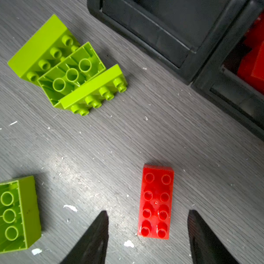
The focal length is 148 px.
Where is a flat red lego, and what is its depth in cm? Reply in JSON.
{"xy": [155, 201], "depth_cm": 14.5}
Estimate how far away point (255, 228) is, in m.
0.158
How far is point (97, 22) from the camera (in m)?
0.172
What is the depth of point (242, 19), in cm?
8.9
